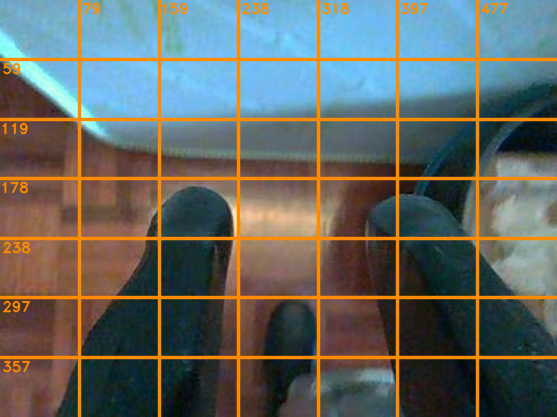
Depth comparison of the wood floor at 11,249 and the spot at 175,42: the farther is the wood floor at 11,249.
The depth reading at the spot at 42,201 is 63.8 centimeters.
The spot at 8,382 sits 61.4 centimeters from the camera.
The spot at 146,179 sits 64.2 centimeters from the camera.
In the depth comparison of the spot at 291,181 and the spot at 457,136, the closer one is the spot at 457,136.
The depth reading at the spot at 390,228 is 9.1 centimeters.
